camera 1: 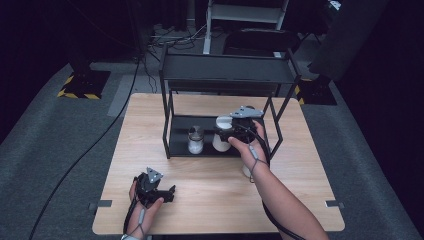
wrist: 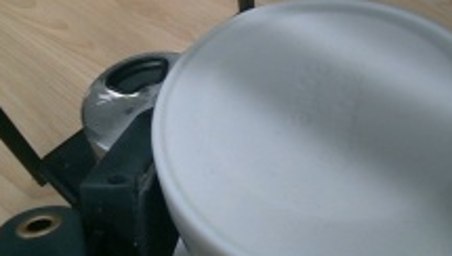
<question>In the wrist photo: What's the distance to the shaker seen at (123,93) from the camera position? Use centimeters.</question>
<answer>17.2cm</answer>
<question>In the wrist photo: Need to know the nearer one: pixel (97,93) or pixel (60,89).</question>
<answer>pixel (97,93)</answer>
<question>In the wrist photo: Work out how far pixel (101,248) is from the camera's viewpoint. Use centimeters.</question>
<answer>7.2cm</answer>
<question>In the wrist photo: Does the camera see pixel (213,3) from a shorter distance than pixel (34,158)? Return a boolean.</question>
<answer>false</answer>
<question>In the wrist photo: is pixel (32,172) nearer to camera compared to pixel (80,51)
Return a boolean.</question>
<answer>true</answer>
